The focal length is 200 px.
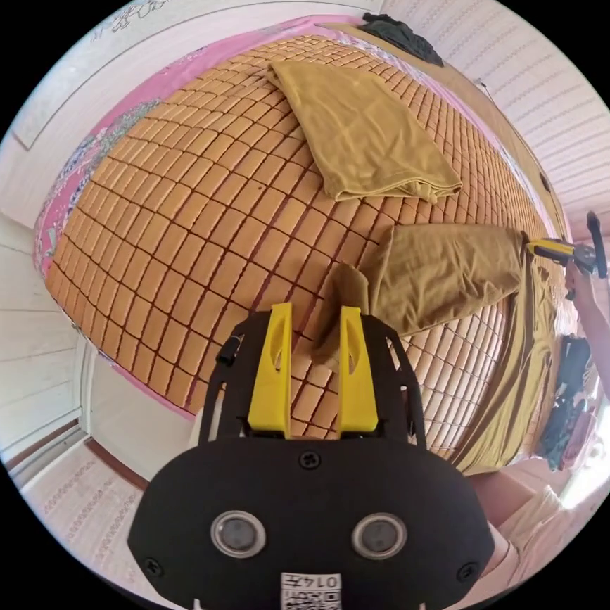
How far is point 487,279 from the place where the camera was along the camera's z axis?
0.760 ft

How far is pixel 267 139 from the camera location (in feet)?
0.635

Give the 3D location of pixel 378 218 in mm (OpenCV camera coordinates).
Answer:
(86, -103, 211)

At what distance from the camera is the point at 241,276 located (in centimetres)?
18.5

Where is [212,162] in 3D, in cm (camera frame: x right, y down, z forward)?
(-11.1, -16.5, 18.1)

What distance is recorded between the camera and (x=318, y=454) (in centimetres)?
4.7

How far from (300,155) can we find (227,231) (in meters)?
0.127

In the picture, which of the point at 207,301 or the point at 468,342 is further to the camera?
the point at 468,342

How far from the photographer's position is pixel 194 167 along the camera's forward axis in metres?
0.177

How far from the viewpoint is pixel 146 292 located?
16.8 cm

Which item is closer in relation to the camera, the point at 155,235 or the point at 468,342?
the point at 155,235

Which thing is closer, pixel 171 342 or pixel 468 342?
pixel 171 342

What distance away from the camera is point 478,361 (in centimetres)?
23.5

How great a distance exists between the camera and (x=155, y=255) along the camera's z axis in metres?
0.170

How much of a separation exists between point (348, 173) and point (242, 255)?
14.6cm

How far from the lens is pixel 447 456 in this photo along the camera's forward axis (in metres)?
0.220

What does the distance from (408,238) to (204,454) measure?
0.255 metres

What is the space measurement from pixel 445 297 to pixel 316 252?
0.171 metres

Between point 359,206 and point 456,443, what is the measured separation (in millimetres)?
407

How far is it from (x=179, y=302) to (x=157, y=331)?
4.0 cm

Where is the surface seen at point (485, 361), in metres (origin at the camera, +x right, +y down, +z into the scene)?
(0.306, 0.097, 0.240)
